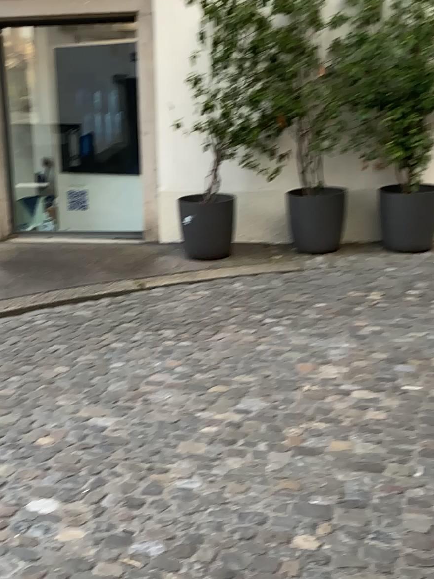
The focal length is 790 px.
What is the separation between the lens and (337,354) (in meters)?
4.57

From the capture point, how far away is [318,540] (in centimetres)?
270

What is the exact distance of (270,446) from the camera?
3430 millimetres

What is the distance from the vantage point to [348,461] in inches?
128

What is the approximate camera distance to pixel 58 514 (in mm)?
2941

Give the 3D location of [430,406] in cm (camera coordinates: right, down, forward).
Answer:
(101, 55, 380)

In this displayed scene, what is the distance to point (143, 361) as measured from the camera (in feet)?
15.1

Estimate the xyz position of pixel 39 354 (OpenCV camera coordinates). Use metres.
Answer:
(-1.09, 0.40, 4.81)

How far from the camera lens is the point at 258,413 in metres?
3.79

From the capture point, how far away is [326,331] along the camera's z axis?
16.3 feet

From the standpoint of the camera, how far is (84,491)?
122 inches
